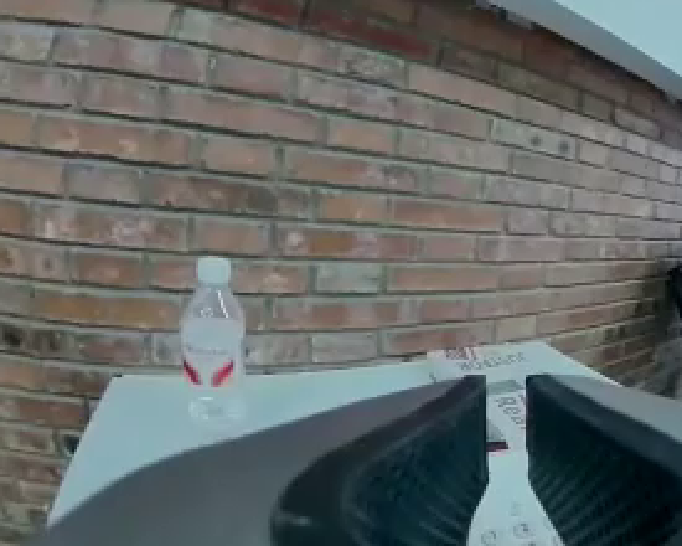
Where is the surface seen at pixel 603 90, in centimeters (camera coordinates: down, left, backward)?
(-43.0, -59.5, -65.9)

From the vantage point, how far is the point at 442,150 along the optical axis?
626 millimetres

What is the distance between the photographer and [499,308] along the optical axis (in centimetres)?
73.4

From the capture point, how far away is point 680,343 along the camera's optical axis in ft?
3.175

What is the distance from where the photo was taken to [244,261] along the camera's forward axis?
0.611 meters

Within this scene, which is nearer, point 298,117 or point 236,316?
point 236,316

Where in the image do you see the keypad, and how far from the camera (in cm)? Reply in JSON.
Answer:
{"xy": [514, 544], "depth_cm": 26.9}

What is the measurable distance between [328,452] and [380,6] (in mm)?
656

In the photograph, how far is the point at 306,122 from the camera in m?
0.574

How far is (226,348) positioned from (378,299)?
1.043 feet

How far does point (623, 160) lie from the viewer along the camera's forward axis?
2.362 feet

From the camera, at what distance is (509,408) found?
485 mm

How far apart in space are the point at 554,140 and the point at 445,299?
415 mm

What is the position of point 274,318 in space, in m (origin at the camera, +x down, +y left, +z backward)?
(0.073, 0.106, -0.641)

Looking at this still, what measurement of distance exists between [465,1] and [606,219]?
2.033 ft

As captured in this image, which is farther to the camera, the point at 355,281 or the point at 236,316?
the point at 355,281

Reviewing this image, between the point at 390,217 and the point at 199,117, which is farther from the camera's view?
the point at 390,217

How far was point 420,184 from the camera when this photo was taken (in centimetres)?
63.4
